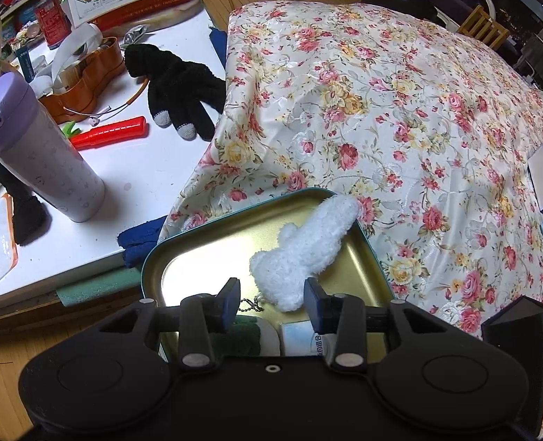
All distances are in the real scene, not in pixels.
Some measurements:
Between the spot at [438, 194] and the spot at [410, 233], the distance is 4.8cm.
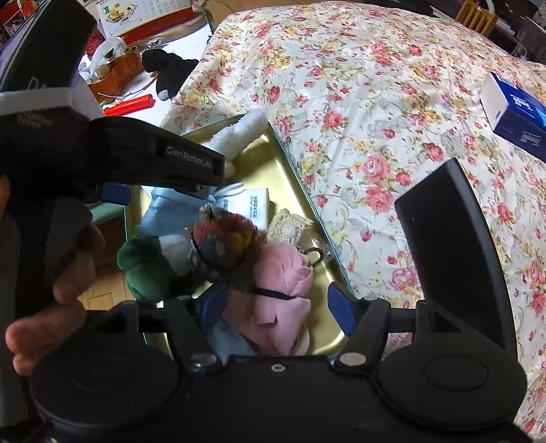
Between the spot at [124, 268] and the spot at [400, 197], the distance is 25.7cm.
